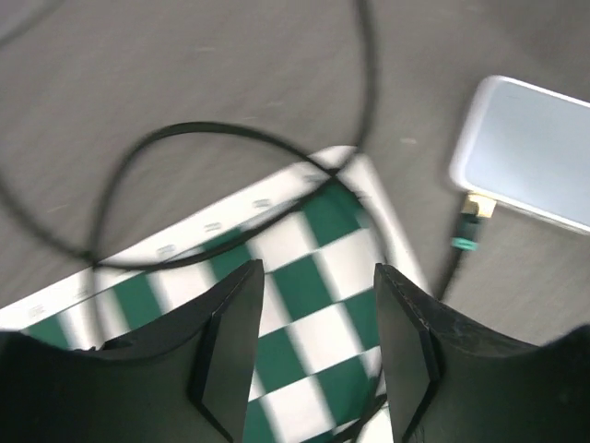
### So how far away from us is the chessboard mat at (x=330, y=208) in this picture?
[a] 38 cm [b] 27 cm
[b] 27 cm

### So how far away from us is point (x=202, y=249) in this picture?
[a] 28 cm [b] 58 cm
[a] 28 cm

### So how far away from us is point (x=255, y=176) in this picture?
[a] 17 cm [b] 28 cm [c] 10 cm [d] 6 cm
[b] 28 cm

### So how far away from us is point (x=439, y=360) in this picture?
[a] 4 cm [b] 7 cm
[b] 7 cm

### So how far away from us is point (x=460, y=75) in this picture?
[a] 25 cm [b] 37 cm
[a] 25 cm

